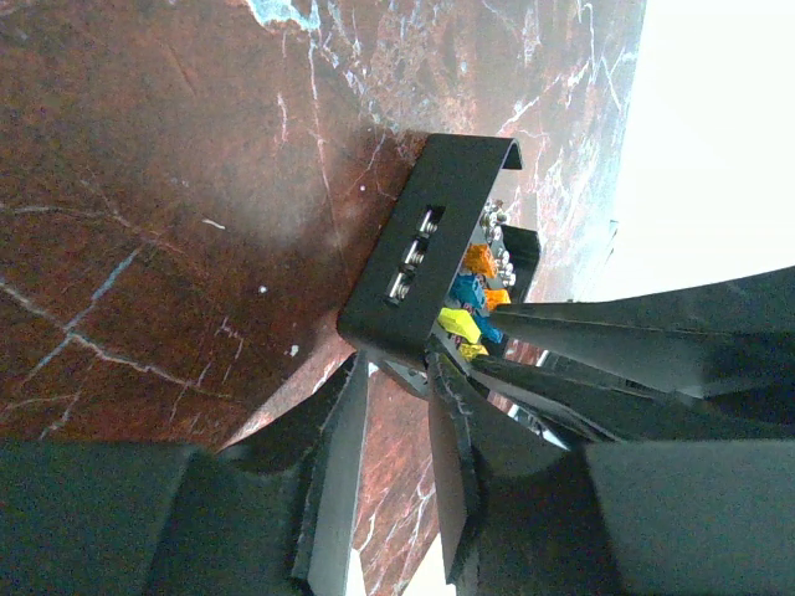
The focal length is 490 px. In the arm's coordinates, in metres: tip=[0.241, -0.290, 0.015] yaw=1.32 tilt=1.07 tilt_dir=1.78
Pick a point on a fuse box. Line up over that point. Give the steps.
Fuse box: pixel (400, 267)
Spot straight below the gripper: (378, 357)
Gap right in the picture ≈ 0.020 m
Gap up in the picture ≈ 0.022 m
Picture right, in the arm's axes = (cos(yaw), sin(yaw)) = (cos(1.32), sin(1.32)) = (0.248, 0.969)
Picture up, in the arm's axes = (-sin(yaw), cos(yaw)) = (-0.969, 0.248)
Move = gap right × picture right + gap up × picture up = 0.020 × (0.248, 0.969) + 0.022 × (-0.969, 0.248) = (-0.016, 0.025) m
Goal = tip + move = (0.241, -0.290) + (-0.016, 0.025) = (0.225, -0.265) m
Length of the move = √((-0.016)² + 0.025²) = 0.030 m
Lined up before moving (within 0.02 m)? 0.030 ≥ 0.02, so no
